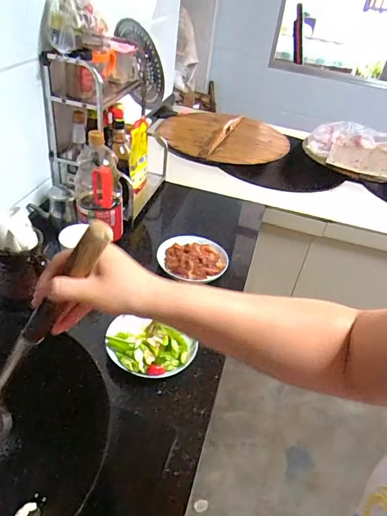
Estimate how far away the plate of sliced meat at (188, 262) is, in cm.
104.1
